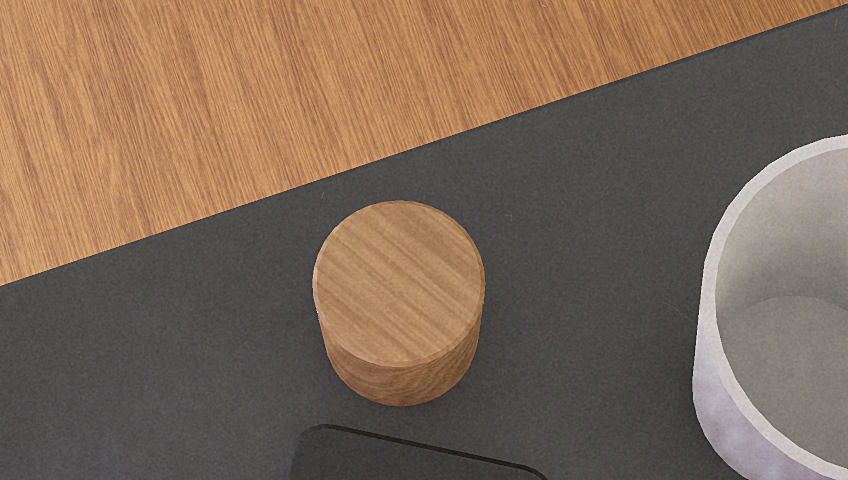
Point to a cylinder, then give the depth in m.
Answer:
(399, 301), 0.403 m

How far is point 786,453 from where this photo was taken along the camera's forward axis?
35.3 cm

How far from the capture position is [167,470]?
44.1cm

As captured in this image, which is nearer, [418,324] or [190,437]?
[418,324]

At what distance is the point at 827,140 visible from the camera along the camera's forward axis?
37.3 centimetres

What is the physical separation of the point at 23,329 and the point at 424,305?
0.120m

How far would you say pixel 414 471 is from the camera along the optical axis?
433mm

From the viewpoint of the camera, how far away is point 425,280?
1.326ft

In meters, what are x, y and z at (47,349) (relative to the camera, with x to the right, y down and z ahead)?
(-0.102, 0.030, 0.451)

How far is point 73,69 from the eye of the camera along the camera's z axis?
55.20 inches

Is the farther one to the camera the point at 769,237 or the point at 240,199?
the point at 240,199

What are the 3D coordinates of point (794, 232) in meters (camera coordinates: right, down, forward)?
(0.092, -0.002, 0.412)

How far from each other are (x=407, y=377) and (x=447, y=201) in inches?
2.74

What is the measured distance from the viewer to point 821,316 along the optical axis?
1.476ft

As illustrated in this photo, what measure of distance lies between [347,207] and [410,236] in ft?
0.192

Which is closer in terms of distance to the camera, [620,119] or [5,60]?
[620,119]

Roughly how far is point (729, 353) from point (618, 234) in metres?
0.045

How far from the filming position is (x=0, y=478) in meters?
0.441
